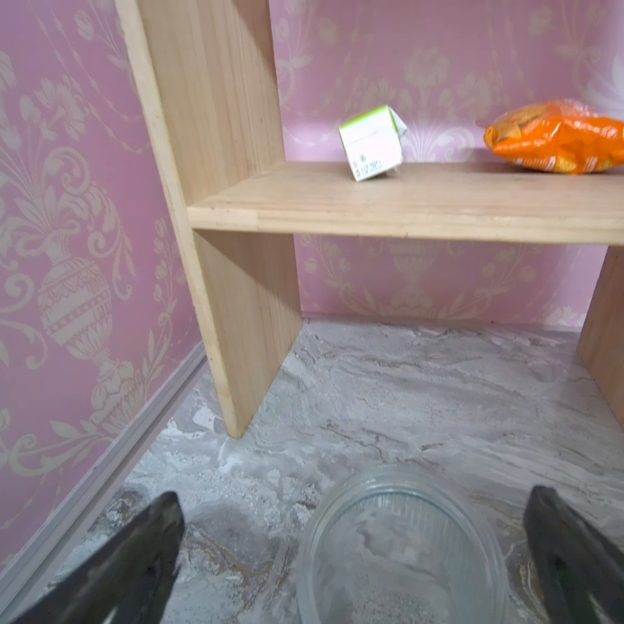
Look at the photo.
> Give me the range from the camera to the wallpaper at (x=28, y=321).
0.308 meters
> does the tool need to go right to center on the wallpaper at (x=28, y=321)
No
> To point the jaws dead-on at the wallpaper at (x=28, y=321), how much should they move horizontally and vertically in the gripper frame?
0.288 meters left, 0.062 meters down
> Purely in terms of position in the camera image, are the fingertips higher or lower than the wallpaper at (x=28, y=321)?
Lower
